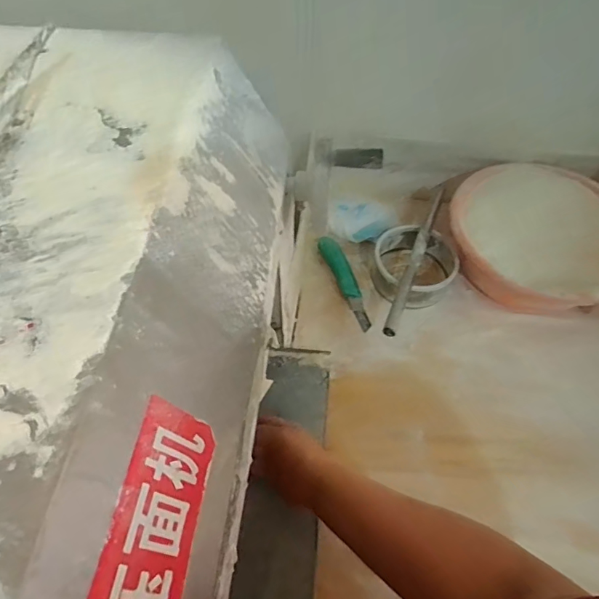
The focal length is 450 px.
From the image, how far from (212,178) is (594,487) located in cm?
62.4

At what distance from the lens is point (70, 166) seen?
29.9cm

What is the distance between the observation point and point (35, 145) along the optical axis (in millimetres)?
311

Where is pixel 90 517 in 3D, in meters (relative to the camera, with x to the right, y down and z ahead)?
(-0.094, 0.098, 0.203)

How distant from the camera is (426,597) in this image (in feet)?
1.33

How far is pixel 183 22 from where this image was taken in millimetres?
674

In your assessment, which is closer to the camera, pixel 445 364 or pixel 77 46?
pixel 77 46

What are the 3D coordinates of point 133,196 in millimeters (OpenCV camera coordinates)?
(-103, -64, 281)

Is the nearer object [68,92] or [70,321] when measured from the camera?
[70,321]

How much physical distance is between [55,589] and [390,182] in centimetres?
67.8

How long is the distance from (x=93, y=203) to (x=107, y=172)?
0.092ft

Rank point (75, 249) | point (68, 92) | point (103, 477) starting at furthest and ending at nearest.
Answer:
point (68, 92)
point (75, 249)
point (103, 477)

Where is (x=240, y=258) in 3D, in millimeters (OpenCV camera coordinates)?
(-45, -31, 346)

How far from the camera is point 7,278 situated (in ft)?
0.81

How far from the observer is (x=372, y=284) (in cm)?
69.4

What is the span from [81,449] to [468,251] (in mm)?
541

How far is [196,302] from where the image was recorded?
0.961 ft

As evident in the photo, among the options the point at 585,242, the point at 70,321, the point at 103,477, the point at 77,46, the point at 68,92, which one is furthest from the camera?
the point at 585,242

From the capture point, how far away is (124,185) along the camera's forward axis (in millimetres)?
287

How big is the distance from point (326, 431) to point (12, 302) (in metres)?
0.44

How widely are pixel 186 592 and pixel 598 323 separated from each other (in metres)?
0.65

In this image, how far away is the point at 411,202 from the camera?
748mm

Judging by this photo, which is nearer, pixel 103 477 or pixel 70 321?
pixel 103 477
